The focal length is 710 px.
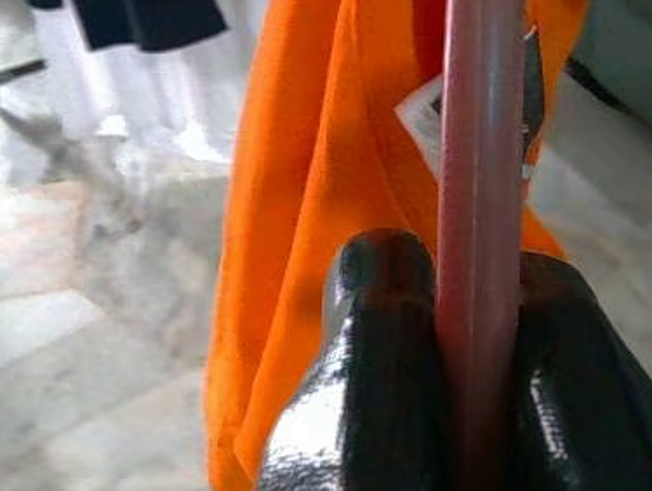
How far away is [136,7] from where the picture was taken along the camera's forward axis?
2.533ft

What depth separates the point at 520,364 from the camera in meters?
0.065

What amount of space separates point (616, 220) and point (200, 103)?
625 millimetres

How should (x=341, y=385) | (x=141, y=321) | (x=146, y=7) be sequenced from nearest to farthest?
(x=341, y=385)
(x=146, y=7)
(x=141, y=321)

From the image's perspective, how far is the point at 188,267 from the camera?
973 mm

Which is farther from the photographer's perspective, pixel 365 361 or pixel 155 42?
pixel 155 42

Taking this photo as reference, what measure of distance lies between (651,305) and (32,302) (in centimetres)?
81.6

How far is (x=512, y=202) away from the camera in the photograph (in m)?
0.067

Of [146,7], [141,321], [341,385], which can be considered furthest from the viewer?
[141,321]

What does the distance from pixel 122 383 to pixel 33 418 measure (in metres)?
0.101

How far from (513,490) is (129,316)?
90.8cm

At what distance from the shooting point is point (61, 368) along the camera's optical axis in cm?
89.1

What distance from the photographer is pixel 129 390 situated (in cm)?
86.6

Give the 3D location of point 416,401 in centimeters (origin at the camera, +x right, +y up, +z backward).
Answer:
(0.8, -1.4, -6.1)

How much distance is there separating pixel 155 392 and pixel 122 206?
309mm

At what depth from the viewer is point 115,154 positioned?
1121 millimetres

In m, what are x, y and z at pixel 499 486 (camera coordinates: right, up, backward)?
(0.017, -0.023, -0.067)

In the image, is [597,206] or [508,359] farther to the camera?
[597,206]

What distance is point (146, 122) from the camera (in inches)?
38.67

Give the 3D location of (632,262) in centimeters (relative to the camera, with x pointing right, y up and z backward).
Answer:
(43.9, -2.5, -96.8)

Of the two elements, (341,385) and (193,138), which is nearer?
(341,385)

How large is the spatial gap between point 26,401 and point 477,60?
0.899 meters

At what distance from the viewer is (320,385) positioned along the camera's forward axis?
0.064 meters
